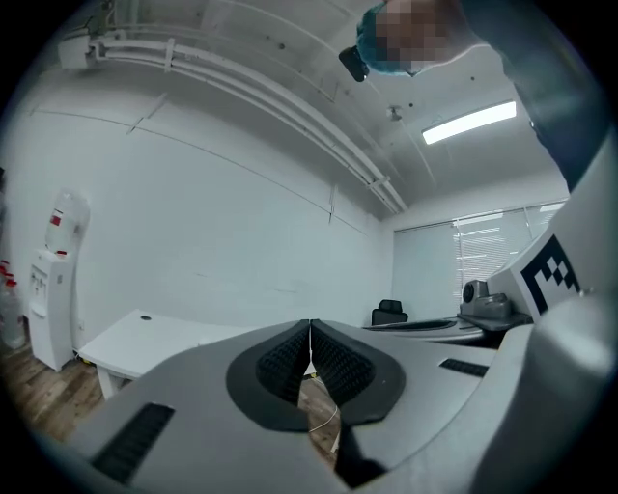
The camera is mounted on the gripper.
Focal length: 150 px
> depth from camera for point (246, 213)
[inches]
That's 48.7in.
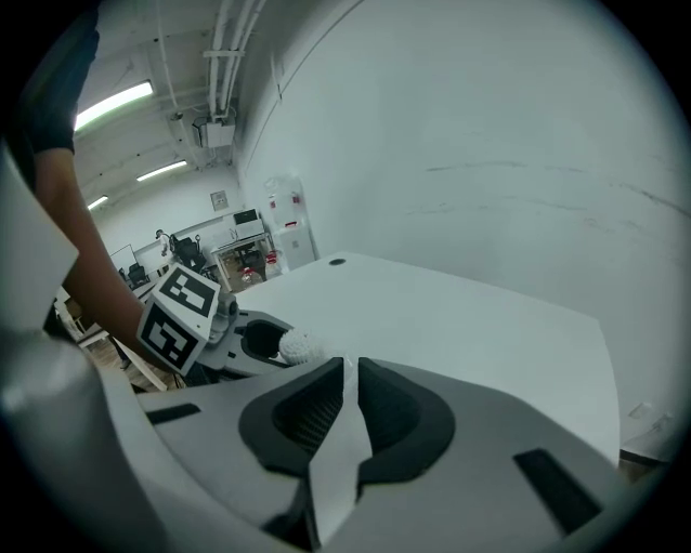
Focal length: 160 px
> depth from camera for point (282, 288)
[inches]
That's 20.5in.
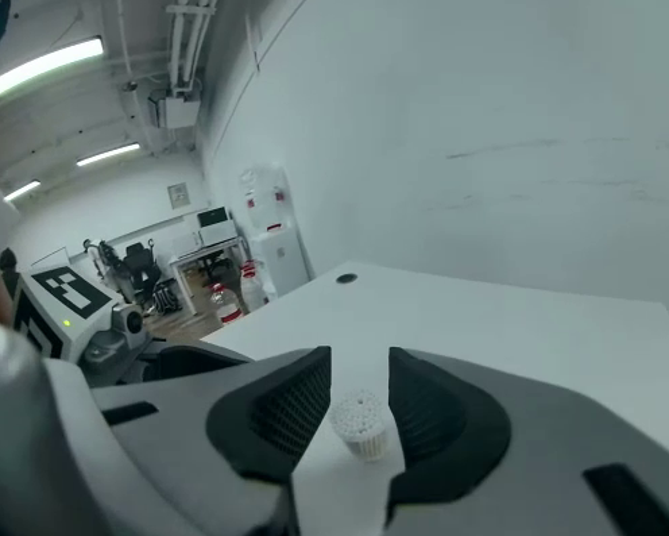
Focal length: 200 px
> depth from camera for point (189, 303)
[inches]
That's 98.8in.
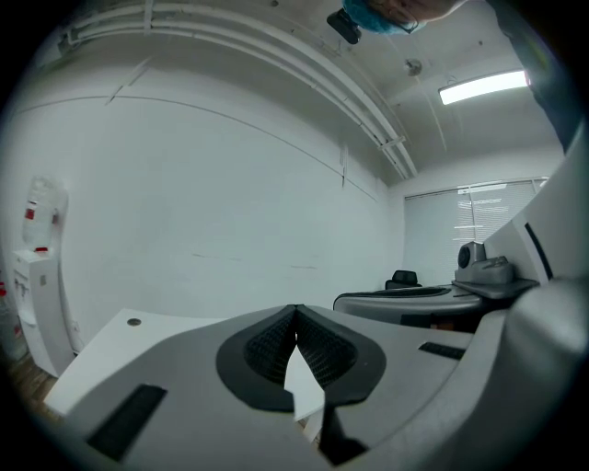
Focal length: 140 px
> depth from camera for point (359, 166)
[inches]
That's 67.1in.
